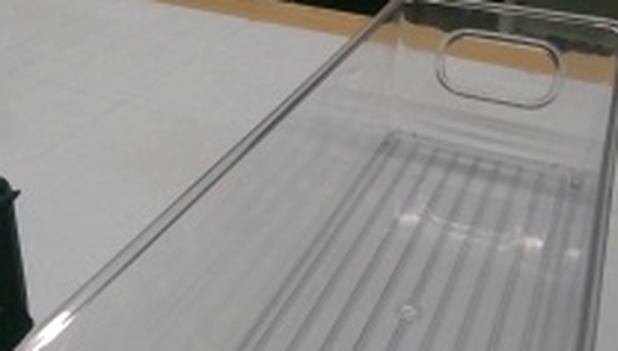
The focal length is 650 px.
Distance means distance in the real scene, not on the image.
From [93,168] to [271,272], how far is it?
0.12 m

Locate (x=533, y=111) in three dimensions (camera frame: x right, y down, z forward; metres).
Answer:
(0.103, -0.029, 0.302)

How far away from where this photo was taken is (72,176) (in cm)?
30.3

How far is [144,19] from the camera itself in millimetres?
482

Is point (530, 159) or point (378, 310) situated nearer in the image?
point (378, 310)

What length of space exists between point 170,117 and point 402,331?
19.0cm

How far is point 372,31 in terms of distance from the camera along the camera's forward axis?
271 millimetres

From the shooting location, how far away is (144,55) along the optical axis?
425 mm

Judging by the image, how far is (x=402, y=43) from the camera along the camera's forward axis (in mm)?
307

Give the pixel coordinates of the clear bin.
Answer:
(396, 272)

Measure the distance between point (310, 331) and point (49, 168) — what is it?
163 millimetres

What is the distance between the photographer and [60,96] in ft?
1.22

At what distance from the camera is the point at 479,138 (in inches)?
12.53

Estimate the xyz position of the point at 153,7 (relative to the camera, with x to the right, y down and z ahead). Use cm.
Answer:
(-12.3, -13.2, 50.3)

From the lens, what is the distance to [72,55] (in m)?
0.42

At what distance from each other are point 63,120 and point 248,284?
0.19m

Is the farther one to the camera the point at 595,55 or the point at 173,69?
the point at 173,69

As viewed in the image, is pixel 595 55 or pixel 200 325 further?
pixel 595 55
